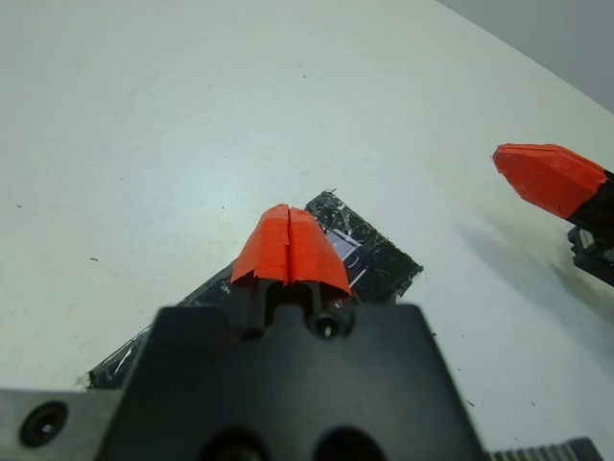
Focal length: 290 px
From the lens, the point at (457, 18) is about 452 mm away.
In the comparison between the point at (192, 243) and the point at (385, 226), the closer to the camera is the point at (192, 243).
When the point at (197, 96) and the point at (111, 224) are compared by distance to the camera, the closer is the point at (111, 224).
